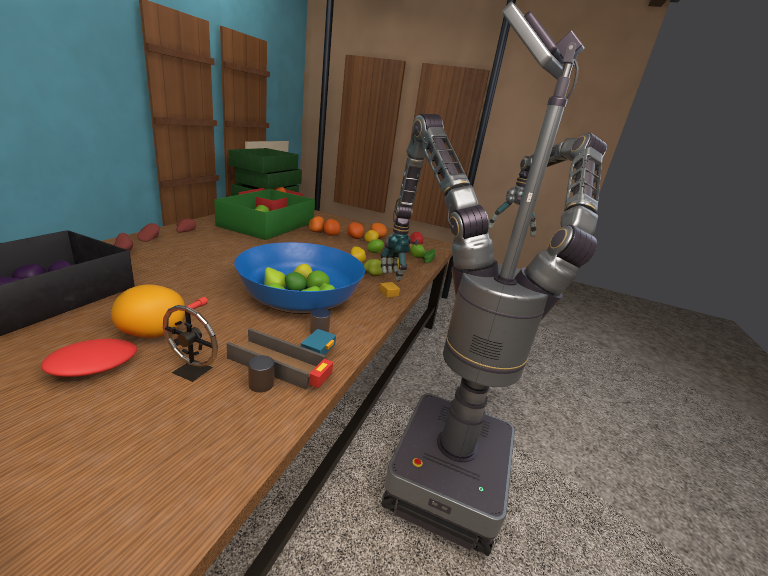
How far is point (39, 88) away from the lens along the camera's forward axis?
7.434 ft

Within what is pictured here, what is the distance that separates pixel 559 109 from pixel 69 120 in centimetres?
290.1

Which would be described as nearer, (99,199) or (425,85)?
(99,199)

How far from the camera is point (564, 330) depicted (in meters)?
3.842

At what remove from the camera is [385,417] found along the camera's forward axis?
7.882 ft

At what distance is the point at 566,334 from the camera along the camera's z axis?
3.769 metres

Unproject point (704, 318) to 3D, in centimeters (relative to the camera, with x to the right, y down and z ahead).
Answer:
(390.5, 37.2, 465.4)

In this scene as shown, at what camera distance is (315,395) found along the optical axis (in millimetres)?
1338

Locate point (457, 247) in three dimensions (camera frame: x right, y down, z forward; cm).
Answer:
(29.4, -16.2, 152.9)

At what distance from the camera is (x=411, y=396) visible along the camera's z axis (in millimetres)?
2617

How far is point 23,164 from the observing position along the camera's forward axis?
7.524 feet

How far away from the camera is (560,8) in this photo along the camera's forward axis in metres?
3.475

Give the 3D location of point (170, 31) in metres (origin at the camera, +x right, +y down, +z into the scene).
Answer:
(-1.584, -1.903, 2.834)

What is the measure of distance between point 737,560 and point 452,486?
58.84 inches

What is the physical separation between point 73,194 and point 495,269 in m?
2.819

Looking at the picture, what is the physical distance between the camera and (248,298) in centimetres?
190.1

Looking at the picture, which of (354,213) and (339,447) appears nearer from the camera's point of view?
(339,447)

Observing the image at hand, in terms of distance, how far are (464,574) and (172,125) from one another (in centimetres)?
354.1

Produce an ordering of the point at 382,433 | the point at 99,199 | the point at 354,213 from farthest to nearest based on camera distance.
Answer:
the point at 354,213 > the point at 99,199 > the point at 382,433

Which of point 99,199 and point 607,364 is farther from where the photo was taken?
point 607,364

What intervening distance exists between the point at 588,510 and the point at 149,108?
12.890 feet

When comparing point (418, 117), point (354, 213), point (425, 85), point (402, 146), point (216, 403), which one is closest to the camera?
point (216, 403)

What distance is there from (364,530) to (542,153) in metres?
1.738
